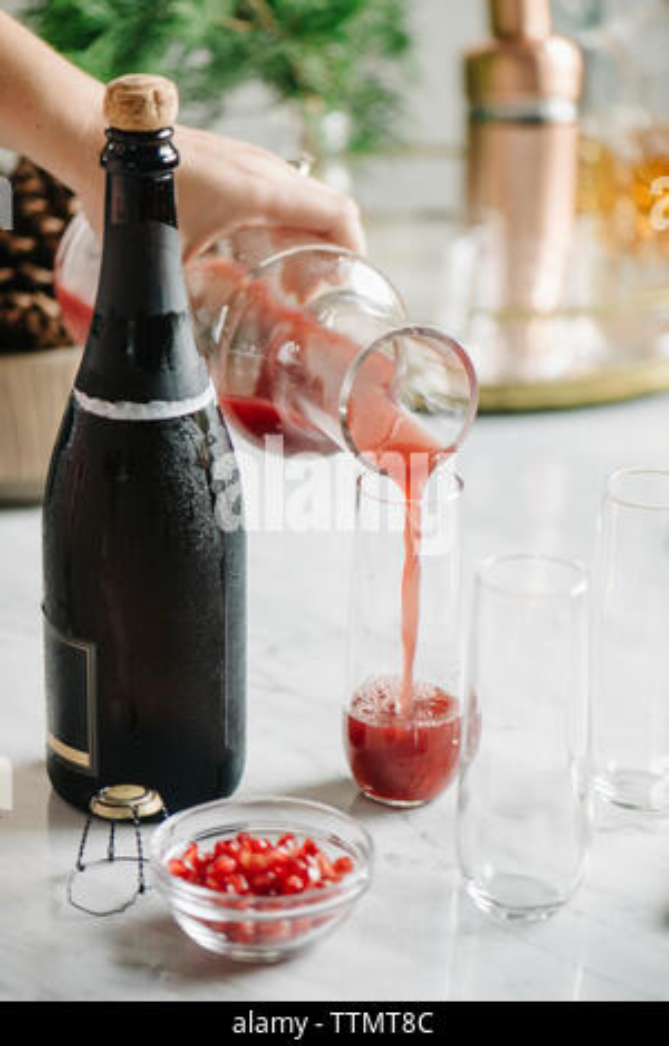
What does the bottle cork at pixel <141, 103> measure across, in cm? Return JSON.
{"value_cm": 3.0}
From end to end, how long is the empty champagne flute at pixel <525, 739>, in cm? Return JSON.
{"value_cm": 15.0}
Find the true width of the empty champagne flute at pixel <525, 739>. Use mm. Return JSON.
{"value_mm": 52}
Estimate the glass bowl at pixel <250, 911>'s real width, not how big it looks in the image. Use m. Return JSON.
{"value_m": 0.088}
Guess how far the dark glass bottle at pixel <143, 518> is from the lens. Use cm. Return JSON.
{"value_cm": 106.6}
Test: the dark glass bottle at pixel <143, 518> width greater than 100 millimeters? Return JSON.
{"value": false}
